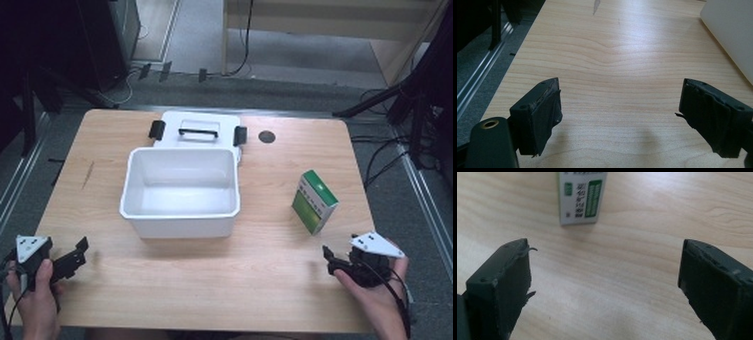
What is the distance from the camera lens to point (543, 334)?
12.8 centimetres

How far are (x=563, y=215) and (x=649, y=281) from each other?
73 mm

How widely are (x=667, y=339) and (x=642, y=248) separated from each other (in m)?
0.06

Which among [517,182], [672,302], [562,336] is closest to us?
[562,336]

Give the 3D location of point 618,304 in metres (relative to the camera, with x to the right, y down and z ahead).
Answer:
(0.008, 0.030, 0.144)

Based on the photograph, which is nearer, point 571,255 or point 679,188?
point 571,255

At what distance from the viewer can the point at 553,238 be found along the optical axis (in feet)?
0.52

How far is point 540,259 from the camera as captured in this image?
14.8cm

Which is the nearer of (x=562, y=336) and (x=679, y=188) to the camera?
(x=562, y=336)

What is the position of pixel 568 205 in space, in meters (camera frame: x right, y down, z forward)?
(-0.024, -0.032, 0.145)

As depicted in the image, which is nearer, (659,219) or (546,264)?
(546,264)

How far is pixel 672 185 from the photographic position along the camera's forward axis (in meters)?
0.20

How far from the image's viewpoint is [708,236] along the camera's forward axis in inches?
7.20

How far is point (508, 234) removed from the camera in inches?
6.01

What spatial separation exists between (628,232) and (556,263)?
0.193ft

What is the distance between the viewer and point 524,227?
0.16 meters

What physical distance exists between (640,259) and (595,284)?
0.04m

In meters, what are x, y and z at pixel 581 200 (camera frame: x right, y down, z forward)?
(-0.015, -0.035, 0.141)

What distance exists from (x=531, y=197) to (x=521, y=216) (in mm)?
19

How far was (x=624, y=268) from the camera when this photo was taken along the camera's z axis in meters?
0.16

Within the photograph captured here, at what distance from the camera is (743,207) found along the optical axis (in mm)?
206

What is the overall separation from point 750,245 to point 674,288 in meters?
0.08

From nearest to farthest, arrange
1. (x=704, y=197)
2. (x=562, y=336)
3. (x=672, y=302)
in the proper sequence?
(x=562, y=336)
(x=672, y=302)
(x=704, y=197)
